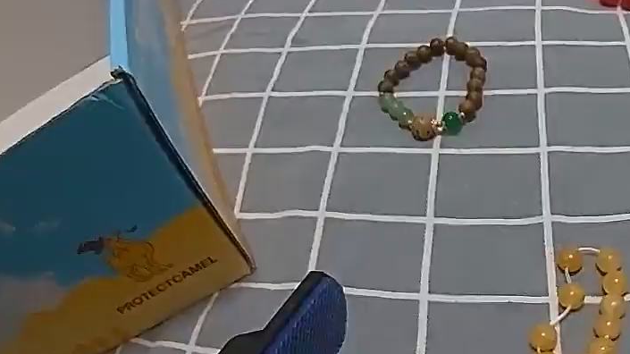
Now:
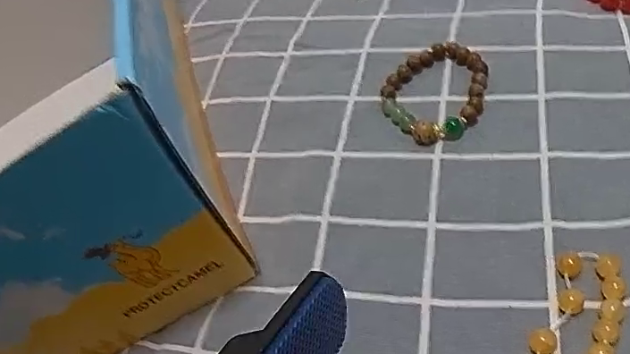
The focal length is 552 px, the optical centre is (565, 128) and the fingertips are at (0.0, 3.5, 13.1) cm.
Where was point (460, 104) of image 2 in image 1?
[458, 98]
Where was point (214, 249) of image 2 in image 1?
[209, 244]
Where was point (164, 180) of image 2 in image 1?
[159, 172]
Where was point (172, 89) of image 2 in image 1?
[168, 85]
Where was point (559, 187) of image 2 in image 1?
[559, 181]
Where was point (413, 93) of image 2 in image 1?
[411, 88]
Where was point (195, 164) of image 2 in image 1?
[190, 158]
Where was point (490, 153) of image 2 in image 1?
[488, 147]
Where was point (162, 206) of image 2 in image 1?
[156, 199]
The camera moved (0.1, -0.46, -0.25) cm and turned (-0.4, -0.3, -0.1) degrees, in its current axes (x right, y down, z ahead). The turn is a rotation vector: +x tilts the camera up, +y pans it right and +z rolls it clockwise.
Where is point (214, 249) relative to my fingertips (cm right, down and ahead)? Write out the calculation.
Match in image 1: (209, 244)
Lens distortion: too large to triangulate
Depth by eye ≈ 18.1 cm
Right of the camera ≈ -13.9 cm
Down from the camera ≈ 4.8 cm
From the fingertips = (right, down, depth) - fingertips = (-13.9, 4.8, 18.1) - (0.0, 3.5, 13.1) = (-13.9, 1.3, 5.0) cm
If I closed now, would that point be between the fingertips? no
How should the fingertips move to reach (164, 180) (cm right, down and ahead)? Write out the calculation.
Match in image 1: (159, 172)
Lens distortion: too large to triangulate
Depth by eye ≈ 14.7 cm
Right of the camera ≈ -13.3 cm
Down from the camera ≈ 1.7 cm
From the fingertips = (right, down, depth) - fingertips = (-13.3, 1.7, 14.7) - (0.0, 3.5, 13.1) = (-13.3, -1.8, 1.6) cm
If I closed now, would that point be between the fingertips? no
